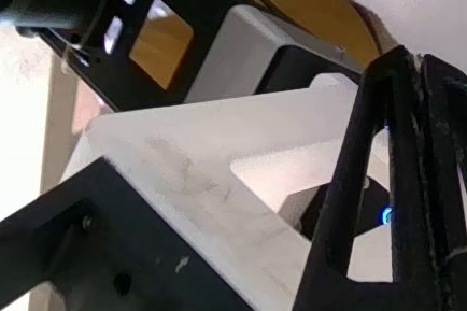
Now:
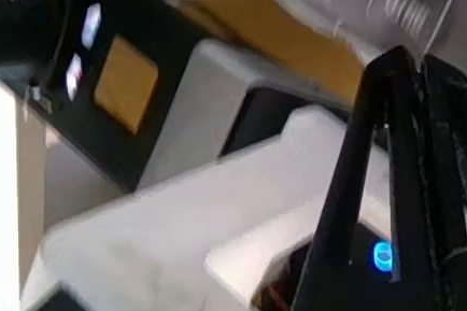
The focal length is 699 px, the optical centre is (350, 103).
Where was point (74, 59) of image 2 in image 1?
[115, 20]
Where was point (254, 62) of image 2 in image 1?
[284, 28]
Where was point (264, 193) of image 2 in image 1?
[287, 126]
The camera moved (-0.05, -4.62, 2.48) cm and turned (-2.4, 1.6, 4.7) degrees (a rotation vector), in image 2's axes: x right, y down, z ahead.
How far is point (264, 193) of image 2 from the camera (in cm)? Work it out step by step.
In image 1: (287, 126)
Lens distortion: small
Without the rotation = (287, 126) rotated by (2.4, -1.6, -4.7) degrees = (268, 103)
Disparity in y = 103 − 193 = -90 px
Pixels from centre = 103 − 103 = 0 px
Depth = (focal length × move down − pixels from centre × move ahead) ÷ disparity = (699 × (-4.62) − 0 × 2.48) ÷ (-90) = (-3229.38 − 0) ÷ (-90) = -3229.38 ÷ (-90) = 35.9 cm
